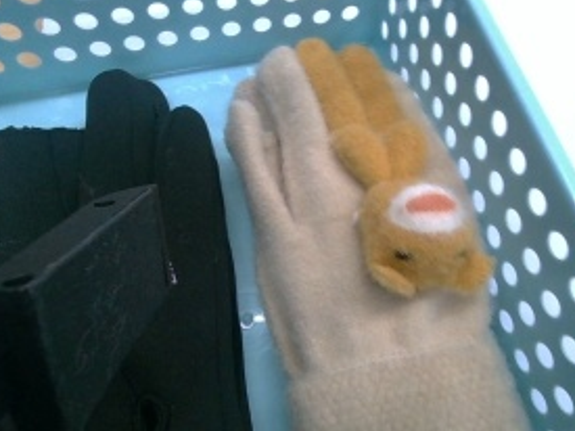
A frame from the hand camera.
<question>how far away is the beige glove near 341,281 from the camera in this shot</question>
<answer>0.150 metres</answer>
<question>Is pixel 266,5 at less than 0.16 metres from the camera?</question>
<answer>no</answer>
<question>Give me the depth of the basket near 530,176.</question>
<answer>0.135 metres</answer>
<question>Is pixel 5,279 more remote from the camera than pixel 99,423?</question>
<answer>no</answer>
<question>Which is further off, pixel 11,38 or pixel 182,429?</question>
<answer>pixel 11,38</answer>
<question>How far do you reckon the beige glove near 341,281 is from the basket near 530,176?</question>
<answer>0.069 metres</answer>
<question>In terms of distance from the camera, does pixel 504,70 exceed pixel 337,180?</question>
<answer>no</answer>
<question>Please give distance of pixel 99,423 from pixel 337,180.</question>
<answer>0.107 metres</answer>
